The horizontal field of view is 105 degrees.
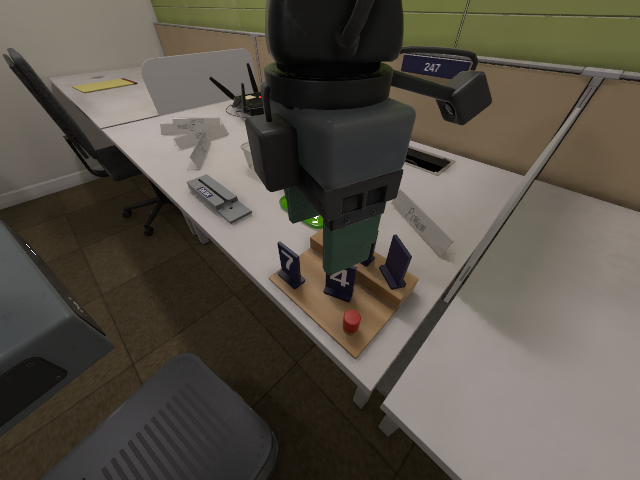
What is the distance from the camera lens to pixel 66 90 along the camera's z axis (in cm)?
147.8

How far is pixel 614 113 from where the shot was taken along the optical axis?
58.5 cm

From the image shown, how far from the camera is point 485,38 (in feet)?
2.308

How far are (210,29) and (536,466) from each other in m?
2.161

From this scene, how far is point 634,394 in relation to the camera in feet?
1.085

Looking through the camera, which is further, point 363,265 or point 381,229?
point 381,229

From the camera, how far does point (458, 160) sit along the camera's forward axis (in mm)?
822

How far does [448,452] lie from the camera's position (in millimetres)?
288

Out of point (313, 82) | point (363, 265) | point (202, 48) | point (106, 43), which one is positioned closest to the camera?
point (313, 82)

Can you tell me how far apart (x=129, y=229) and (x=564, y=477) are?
2162mm

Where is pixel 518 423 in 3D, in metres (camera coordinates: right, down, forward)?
(0.248, 0.229, 0.308)

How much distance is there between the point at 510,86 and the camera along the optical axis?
2.260 ft

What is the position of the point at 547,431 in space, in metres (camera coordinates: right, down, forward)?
(0.279, 0.235, 0.302)

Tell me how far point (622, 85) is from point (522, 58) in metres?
0.227

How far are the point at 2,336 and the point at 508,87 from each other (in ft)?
3.540

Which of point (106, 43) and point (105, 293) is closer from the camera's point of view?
point (105, 293)

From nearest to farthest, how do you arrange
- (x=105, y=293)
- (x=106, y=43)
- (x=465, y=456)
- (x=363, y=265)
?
(x=465, y=456), (x=363, y=265), (x=105, y=293), (x=106, y=43)

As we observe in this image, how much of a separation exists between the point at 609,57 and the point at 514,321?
26.84 inches

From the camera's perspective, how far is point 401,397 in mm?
328

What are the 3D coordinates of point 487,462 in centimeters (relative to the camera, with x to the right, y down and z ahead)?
(19.1, 25.4, 28.2)

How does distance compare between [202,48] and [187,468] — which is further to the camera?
[202,48]

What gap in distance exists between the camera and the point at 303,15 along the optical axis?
0.313 ft

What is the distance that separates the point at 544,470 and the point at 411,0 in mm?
1133
